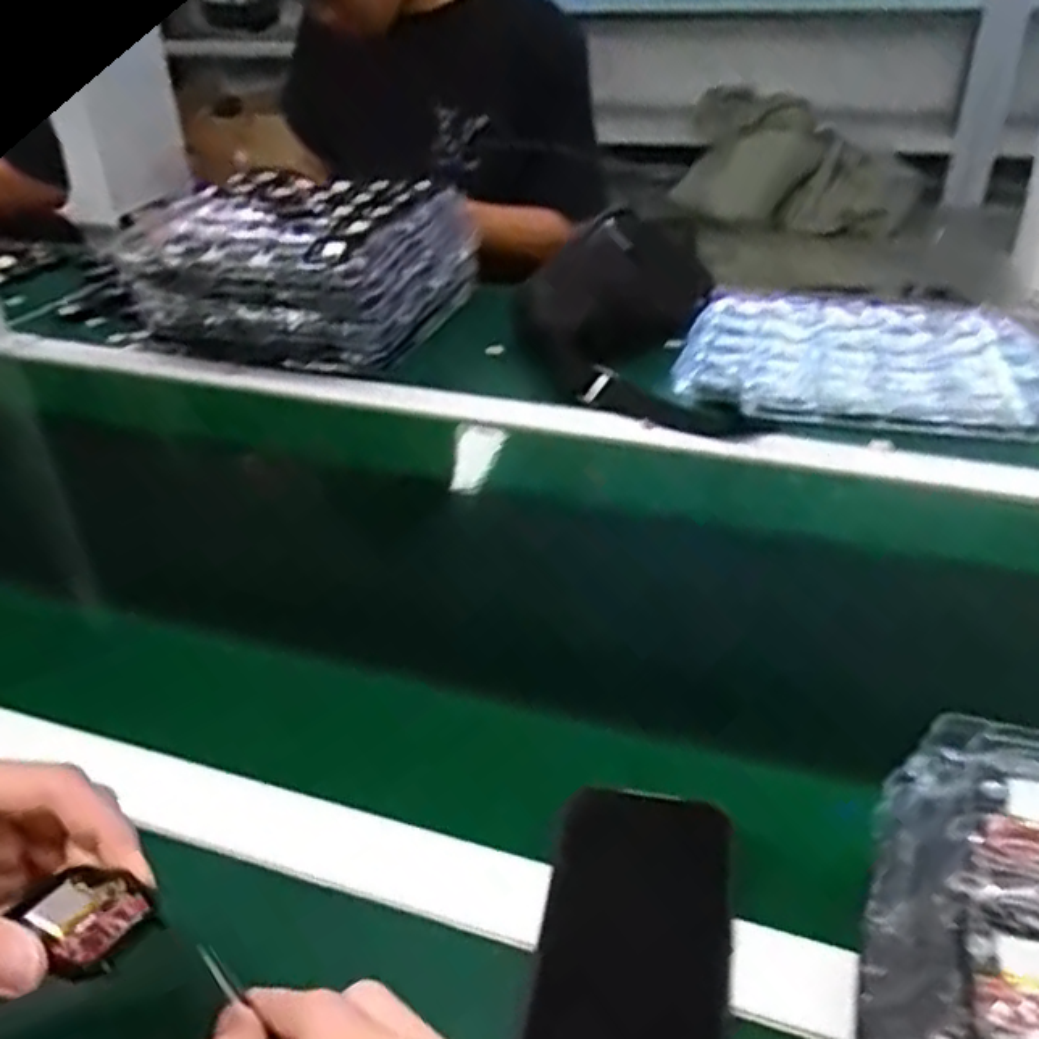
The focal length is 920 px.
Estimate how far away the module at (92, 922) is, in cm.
30.0
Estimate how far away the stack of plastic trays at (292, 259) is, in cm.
99.5
